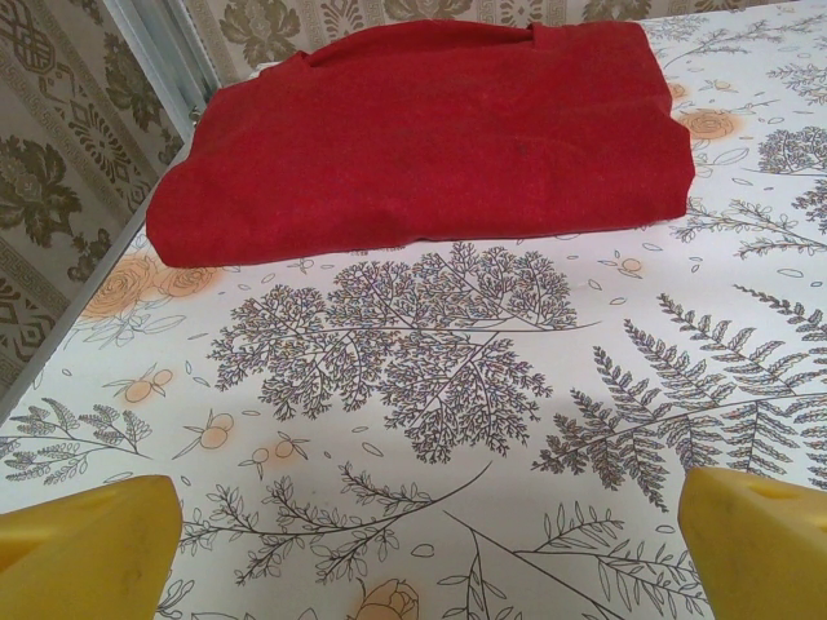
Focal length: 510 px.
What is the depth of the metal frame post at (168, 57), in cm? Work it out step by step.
Real size ≈ 5.4 cm
Endpoints: (143, 72), (199, 40)
Apparent size = √((199 - 143)² + (72 - 40)²) = 64 px
Depth = focal length × real size / apparent size = 510 × 5.4 / 64 = 43.0 cm
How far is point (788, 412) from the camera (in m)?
0.161
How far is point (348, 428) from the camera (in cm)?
18.5
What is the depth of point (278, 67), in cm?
30.8
